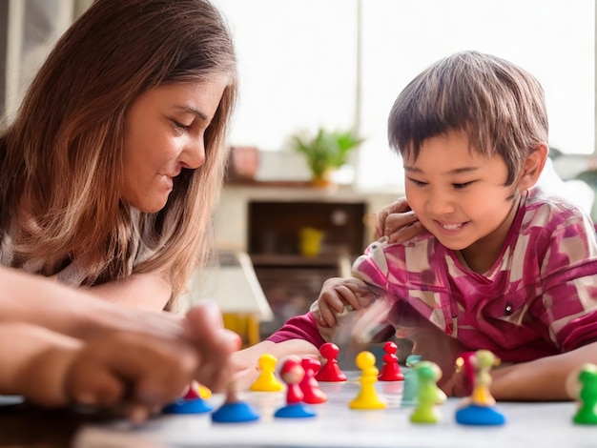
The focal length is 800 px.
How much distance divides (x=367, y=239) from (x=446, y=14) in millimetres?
1407

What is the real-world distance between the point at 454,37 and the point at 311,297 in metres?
1.75

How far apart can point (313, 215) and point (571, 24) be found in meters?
1.90

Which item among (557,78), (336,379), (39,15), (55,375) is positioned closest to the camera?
(55,375)

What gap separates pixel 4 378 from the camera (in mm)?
555

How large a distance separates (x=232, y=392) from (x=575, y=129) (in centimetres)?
438

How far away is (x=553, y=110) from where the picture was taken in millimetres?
4605

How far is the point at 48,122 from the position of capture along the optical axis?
1.30 m

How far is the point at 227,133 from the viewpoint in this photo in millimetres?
1400

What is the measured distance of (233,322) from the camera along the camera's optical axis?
157 inches

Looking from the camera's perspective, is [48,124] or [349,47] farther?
[349,47]

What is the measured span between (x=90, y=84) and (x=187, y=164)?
0.20 m

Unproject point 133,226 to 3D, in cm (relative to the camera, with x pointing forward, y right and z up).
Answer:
(137, -28, 0)

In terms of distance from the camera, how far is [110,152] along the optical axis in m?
1.25

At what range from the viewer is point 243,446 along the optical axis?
516 millimetres

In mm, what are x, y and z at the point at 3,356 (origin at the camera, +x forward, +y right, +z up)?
(541, -199, -90)

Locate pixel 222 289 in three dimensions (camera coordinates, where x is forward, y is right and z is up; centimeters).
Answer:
(316, -30, -26)

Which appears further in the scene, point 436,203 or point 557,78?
point 557,78

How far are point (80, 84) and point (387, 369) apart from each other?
668mm

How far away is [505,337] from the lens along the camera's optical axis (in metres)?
1.06

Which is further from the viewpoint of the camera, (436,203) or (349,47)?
(349,47)

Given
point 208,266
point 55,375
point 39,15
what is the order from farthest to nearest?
1. point 39,15
2. point 208,266
3. point 55,375

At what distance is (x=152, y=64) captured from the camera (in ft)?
4.02
